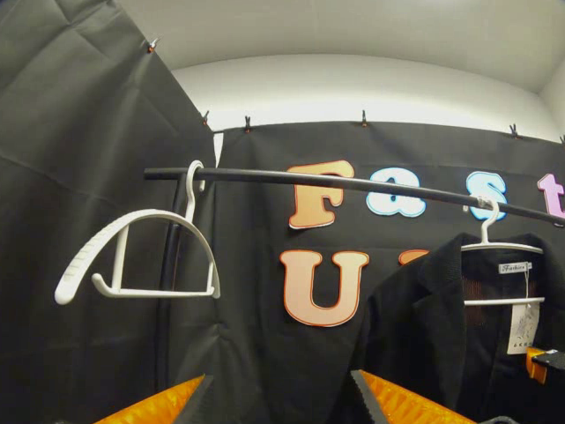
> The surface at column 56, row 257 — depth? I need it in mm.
415 millimeters
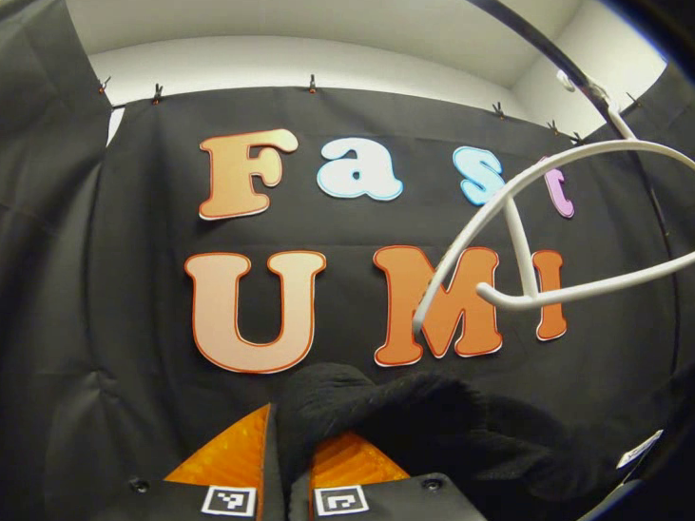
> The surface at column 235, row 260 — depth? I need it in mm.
698 millimeters
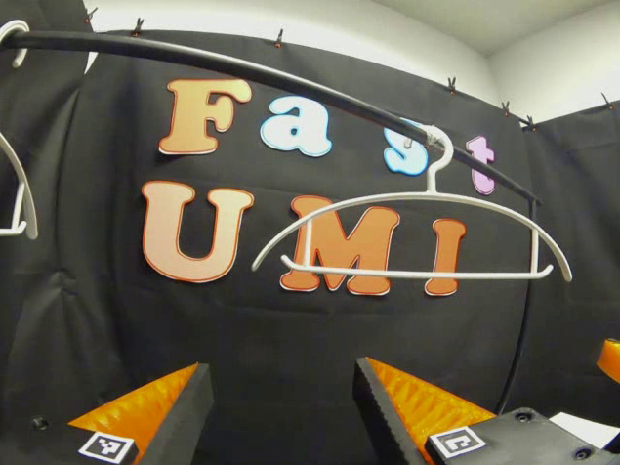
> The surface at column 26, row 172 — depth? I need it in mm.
564 millimeters
